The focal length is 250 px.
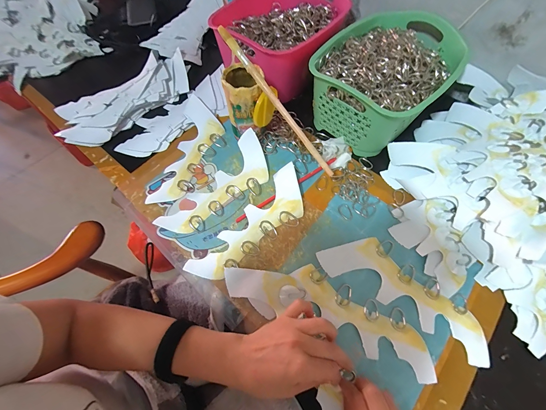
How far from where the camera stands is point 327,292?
1.164ft

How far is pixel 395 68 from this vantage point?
408mm

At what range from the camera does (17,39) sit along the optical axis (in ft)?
1.84

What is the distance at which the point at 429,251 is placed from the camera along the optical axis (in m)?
0.37

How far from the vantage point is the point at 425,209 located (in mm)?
404

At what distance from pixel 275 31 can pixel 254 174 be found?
283 mm

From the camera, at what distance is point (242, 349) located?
288 mm

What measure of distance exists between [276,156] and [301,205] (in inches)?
4.76

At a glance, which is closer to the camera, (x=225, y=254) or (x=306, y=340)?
(x=306, y=340)

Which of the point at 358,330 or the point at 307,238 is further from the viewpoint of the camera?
the point at 307,238

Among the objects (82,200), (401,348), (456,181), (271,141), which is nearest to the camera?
(401,348)

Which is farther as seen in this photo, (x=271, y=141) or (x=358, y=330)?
(x=271, y=141)

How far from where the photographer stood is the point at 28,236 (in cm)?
119.8

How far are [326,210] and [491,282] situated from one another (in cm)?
24.8

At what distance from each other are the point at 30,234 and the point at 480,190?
1.68m

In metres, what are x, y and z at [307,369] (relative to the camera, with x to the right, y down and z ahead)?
(0.036, 0.168, 0.258)

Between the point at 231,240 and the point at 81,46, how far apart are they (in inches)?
23.99

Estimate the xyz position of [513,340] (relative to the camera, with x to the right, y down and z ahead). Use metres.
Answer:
(0.311, 0.176, 0.327)

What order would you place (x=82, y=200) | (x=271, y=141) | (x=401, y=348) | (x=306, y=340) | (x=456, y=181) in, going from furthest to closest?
(x=82, y=200) → (x=271, y=141) → (x=456, y=181) → (x=401, y=348) → (x=306, y=340)

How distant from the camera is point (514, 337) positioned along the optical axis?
32.9 cm

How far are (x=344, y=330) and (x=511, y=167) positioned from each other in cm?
31.5

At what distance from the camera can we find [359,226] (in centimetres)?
40.4

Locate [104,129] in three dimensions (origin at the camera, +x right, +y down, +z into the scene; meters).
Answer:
(-0.313, -0.141, 0.471)
